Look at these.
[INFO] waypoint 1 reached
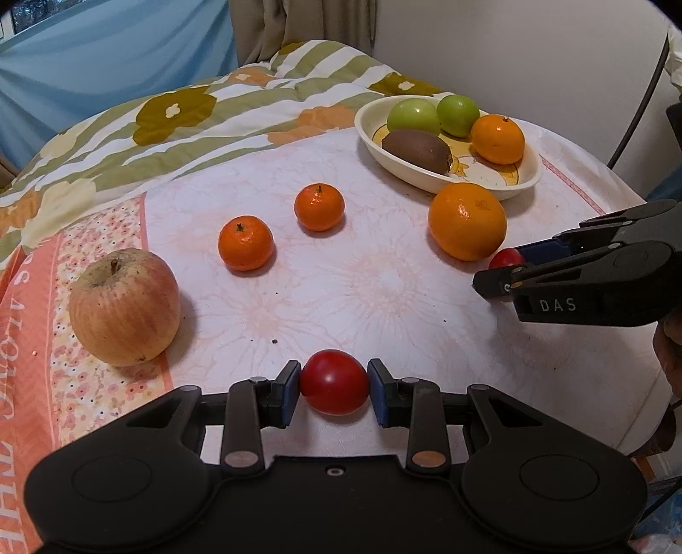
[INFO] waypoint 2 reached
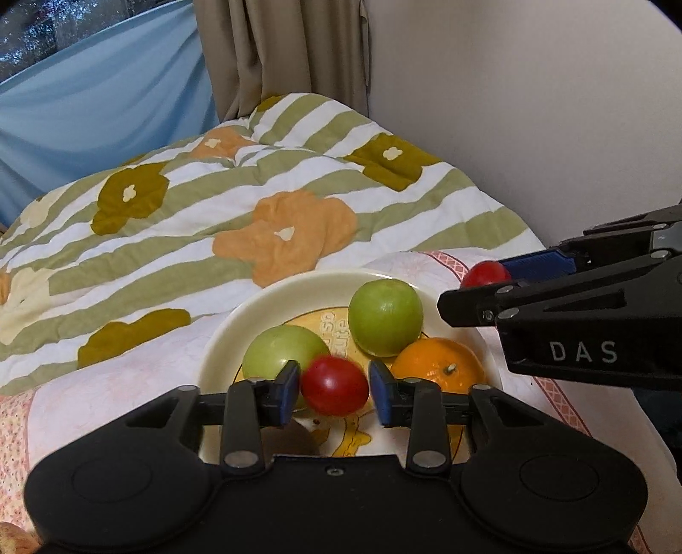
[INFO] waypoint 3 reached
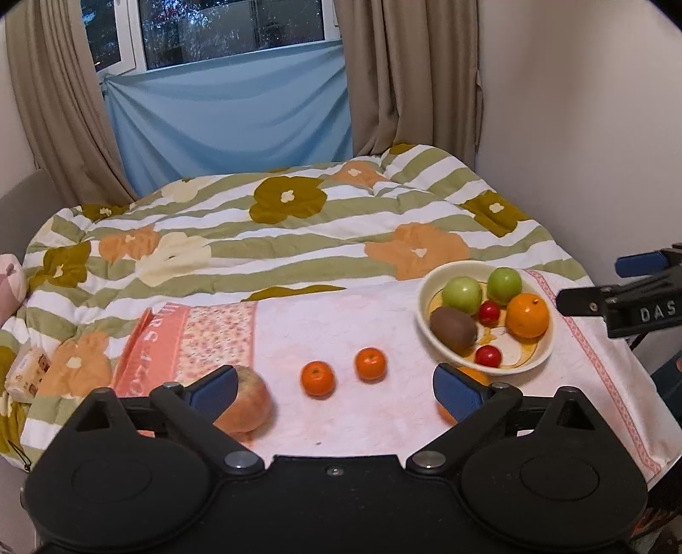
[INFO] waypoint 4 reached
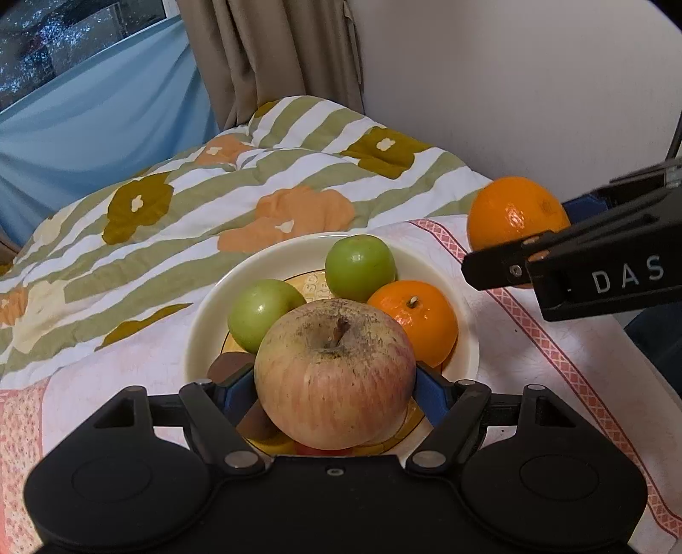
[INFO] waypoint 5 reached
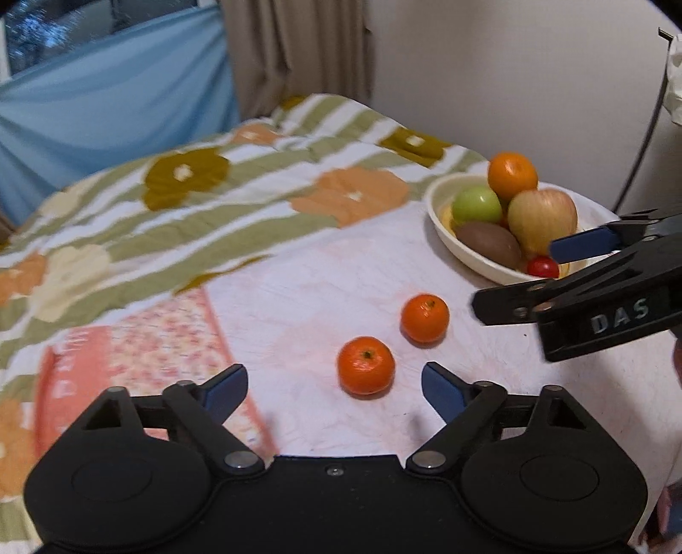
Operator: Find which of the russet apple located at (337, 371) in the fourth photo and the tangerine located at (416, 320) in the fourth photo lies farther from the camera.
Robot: The tangerine.
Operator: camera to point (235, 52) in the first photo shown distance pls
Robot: Around 41in.
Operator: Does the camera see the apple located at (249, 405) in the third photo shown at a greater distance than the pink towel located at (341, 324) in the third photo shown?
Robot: No.
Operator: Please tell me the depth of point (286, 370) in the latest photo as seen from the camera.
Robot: Around 9in.
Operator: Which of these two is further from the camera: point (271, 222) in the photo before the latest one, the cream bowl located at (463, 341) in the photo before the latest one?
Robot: Point (271, 222) in the photo before the latest one.
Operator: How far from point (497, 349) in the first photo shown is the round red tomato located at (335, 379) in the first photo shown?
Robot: Around 4in.
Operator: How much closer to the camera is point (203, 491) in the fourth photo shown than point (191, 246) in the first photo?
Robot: 7in.
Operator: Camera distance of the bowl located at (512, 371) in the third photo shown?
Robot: Around 12in.
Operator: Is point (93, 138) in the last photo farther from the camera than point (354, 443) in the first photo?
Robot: Yes.
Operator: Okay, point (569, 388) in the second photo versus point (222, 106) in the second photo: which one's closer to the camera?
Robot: Point (569, 388) in the second photo.
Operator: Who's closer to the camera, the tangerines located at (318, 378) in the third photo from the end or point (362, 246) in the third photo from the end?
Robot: The tangerines located at (318, 378) in the third photo from the end.
